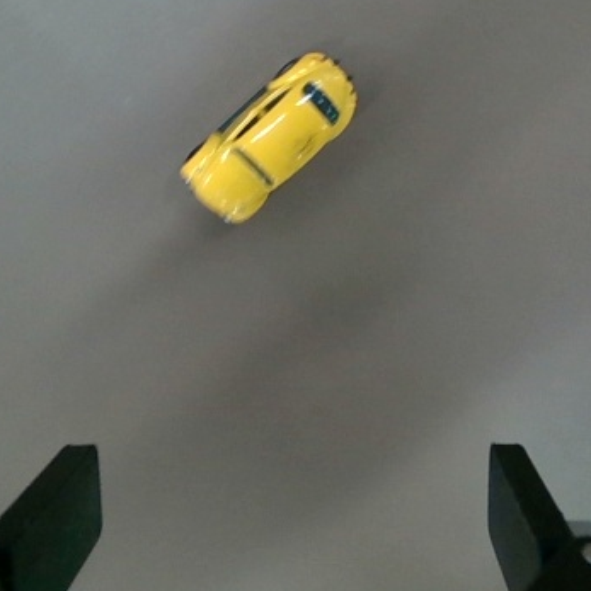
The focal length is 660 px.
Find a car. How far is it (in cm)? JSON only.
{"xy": [271, 137], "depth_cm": 34.5}
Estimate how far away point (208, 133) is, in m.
0.377
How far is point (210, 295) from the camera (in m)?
0.407
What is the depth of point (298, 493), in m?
0.466
